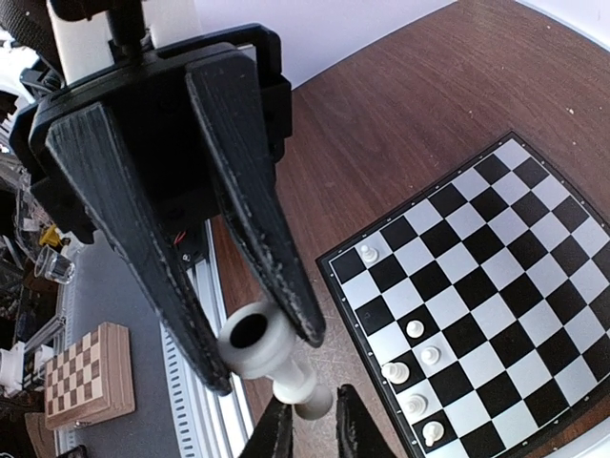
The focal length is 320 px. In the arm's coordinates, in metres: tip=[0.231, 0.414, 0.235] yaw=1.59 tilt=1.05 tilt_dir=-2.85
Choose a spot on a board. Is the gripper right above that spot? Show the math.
Board: pixel (494, 258)
Where the gripper would land: (315, 400)
Error right in the image ≈ 0.094 m
Error up in the image ≈ 0.116 m
Image right, in the arm's axes = (cos(yaw), sin(yaw)) = (cos(1.59), sin(1.59)) = (-0.019, 1.000)
Image up, in the arm's axes = (-sin(yaw), cos(yaw)) = (-1.000, -0.019)
Move = error right * image right + error up * image up = 0.094 * (-0.019, 1.000) + 0.116 * (-1.000, -0.019) = (-0.118, 0.092) m
New position = tip + move = (0.231, 0.414) + (-0.118, 0.092) = (0.113, 0.506) m
Length of the move = sqrt((-0.118)^2 + 0.092^2) = 0.150 m
Lined up (within 0.02 m)? 0.150 >= 0.02, so no
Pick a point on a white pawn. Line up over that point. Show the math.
White pawn: pixel (396, 372)
Where the gripper would land: (315, 400)
Error right in the image ≈ -0.012 m (measured in the arm's xy plane; from this camera angle, the point appears right of the landing spot)
Error up in the image ≈ 0.028 m
Image right, in the arm's axes = (cos(yaw), sin(yaw)) = (cos(1.59), sin(1.59)) = (-0.019, 1.000)
Image up, in the arm's axes = (-sin(yaw), cos(yaw)) = (-1.000, -0.019)
Move = error right * image right + error up * image up = -0.012 * (-0.019, 1.000) + 0.028 * (-1.000, -0.019) = (-0.028, -0.013) m
New position = tip + move = (0.231, 0.414) + (-0.028, -0.013) = (0.203, 0.401) m
Length of the move = sqrt((-0.028)^2 + (-0.013)^2) = 0.031 m
Lined up before the move (within 0.02 m)? 0.031 >= 0.02, so no
